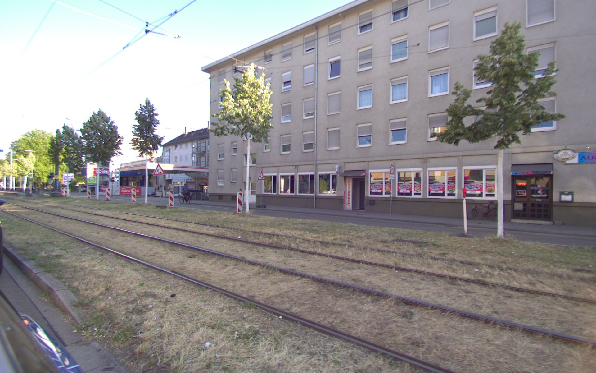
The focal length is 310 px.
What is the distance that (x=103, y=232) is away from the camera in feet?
31.0

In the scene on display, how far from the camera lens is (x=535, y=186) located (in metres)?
16.2

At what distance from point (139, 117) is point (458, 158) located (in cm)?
2098

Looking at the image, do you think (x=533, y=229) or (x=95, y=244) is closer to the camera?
(x=95, y=244)

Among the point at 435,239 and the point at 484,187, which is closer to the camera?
the point at 435,239

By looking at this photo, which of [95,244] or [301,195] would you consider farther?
[301,195]

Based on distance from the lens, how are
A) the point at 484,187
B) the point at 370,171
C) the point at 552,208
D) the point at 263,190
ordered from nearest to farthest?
the point at 552,208 < the point at 484,187 < the point at 370,171 < the point at 263,190

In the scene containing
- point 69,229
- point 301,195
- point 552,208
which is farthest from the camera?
point 301,195

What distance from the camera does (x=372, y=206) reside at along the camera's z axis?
21.7m

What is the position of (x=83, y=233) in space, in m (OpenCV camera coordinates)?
(-6.25, 1.38, 9.22)

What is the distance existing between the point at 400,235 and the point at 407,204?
12084 millimetres

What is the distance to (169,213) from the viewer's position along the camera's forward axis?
16.2m

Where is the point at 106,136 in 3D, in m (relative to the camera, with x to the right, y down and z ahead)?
(-17.25, -4.36, 28.56)

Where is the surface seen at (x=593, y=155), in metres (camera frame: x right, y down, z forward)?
(14.05, -1.38, 14.51)

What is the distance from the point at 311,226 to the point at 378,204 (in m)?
12.1

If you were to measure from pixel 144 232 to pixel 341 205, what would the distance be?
16285 millimetres

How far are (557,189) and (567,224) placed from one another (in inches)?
71.4

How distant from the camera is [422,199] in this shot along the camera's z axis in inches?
770

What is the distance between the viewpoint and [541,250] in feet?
22.3

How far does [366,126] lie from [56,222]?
18.5 metres

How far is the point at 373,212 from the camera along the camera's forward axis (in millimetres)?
20581

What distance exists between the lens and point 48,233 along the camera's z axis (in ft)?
27.6

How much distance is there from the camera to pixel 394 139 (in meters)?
23.0
